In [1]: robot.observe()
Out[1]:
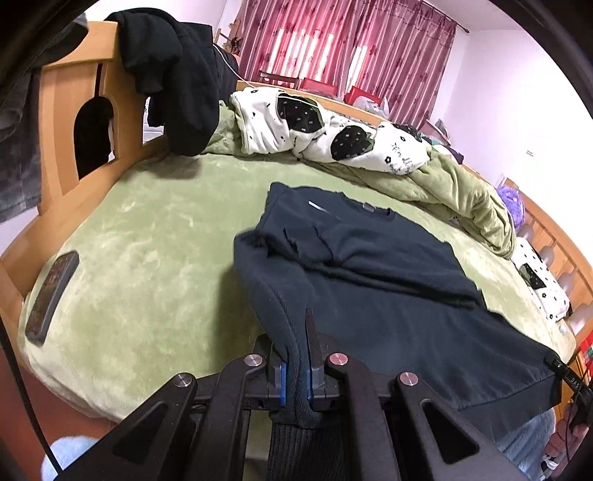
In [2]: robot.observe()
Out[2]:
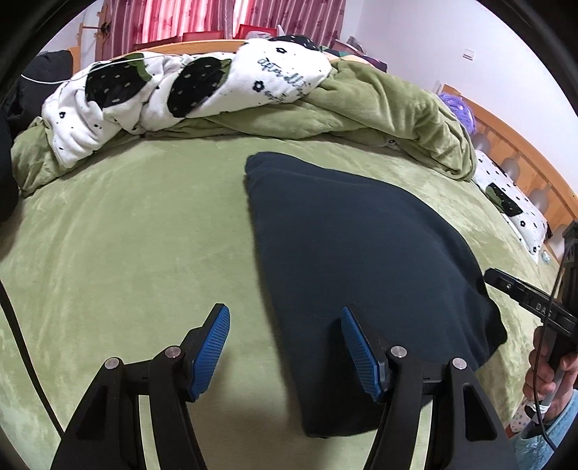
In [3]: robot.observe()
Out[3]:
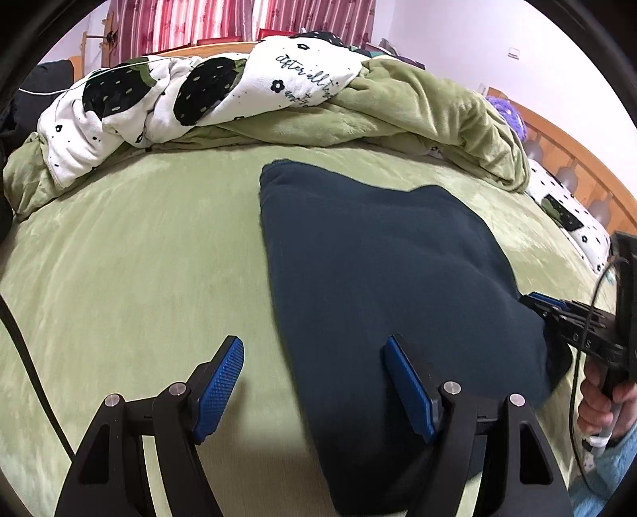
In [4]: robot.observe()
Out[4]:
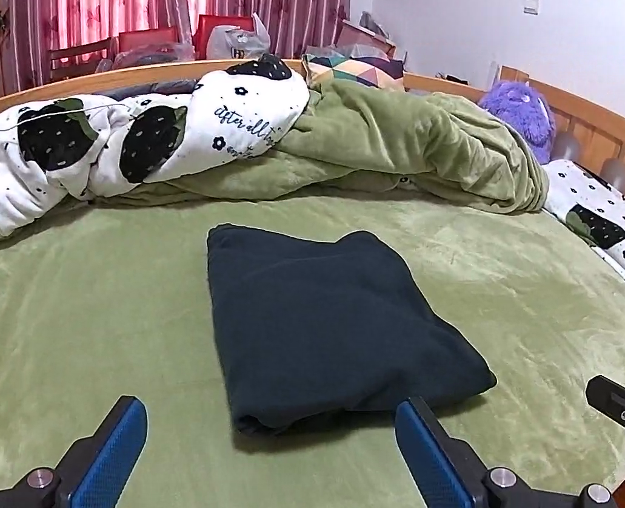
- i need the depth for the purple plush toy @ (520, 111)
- About 121.5cm
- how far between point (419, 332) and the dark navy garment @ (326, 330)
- About 10.3cm
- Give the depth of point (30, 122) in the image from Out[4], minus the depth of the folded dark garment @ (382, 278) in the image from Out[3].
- 37.1cm
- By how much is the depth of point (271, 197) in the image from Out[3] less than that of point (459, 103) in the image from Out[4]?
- 59.6cm
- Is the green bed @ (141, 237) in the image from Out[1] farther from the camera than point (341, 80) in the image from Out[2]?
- No
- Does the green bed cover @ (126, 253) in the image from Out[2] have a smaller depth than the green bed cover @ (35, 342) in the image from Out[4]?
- Yes
